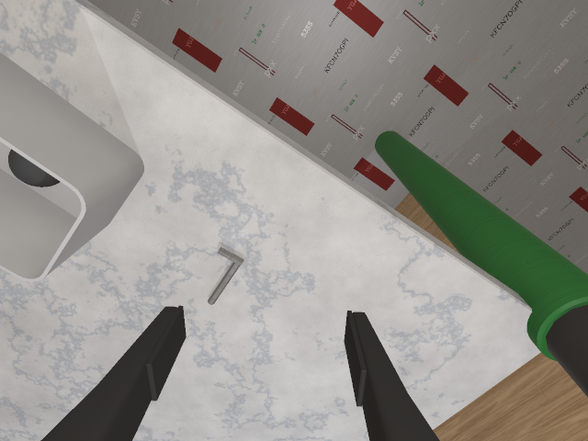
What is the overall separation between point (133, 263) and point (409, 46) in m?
0.995

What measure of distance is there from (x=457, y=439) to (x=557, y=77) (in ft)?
3.482

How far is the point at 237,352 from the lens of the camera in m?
0.384

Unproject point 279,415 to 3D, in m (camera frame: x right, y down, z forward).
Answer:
(-0.019, 0.254, 0.431)

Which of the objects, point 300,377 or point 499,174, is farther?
point 499,174

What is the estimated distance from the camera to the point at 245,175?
0.292 meters

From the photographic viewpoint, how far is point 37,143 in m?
0.212

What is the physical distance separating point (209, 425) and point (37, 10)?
1.573 feet

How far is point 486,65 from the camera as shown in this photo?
3.283 ft

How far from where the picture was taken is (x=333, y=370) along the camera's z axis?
0.393 metres

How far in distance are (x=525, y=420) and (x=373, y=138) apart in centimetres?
83.8

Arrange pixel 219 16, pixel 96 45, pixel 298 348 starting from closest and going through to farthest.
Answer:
pixel 96 45, pixel 298 348, pixel 219 16

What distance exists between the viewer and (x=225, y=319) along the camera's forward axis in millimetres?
363

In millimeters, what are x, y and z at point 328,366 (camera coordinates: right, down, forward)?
(41, 171, 390)

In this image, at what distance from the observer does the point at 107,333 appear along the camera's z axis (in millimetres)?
377

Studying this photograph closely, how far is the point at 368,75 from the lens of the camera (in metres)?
1.021

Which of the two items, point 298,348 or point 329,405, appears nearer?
point 298,348
